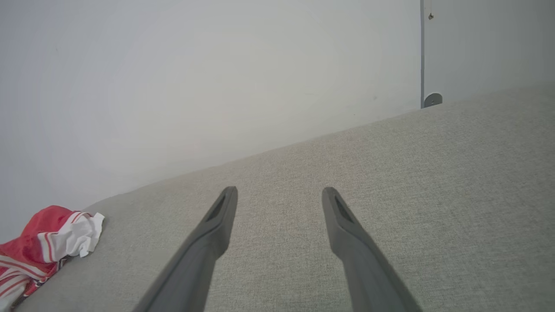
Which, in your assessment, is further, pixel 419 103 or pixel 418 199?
pixel 419 103

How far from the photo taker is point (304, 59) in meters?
0.468

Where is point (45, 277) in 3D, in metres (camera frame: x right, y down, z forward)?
(-0.385, 0.176, 0.329)

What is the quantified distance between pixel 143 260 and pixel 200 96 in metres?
0.409

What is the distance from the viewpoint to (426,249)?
0.165 metres

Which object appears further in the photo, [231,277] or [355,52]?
[355,52]

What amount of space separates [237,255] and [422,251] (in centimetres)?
16.8

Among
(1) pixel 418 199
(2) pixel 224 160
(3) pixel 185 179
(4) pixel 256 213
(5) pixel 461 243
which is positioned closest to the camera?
(5) pixel 461 243

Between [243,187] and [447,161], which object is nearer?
[447,161]

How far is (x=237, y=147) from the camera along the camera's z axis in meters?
0.625

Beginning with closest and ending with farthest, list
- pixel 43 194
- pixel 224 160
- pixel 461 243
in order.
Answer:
1. pixel 461 243
2. pixel 224 160
3. pixel 43 194

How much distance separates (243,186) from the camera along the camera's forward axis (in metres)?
0.323

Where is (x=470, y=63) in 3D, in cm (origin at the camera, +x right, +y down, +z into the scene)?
(46.2, -26.1, 49.1)

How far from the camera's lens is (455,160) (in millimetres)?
221

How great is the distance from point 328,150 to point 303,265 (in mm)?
186

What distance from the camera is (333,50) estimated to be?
1.483 feet

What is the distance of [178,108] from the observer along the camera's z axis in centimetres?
56.7

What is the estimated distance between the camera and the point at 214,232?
79 millimetres

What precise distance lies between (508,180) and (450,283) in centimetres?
11.9

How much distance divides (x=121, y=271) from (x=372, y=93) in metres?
0.577

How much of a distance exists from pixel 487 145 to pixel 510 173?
4.7cm

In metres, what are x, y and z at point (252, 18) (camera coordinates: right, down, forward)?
(-0.053, -0.316, 0.435)

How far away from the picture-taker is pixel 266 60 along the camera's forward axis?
0.477 meters
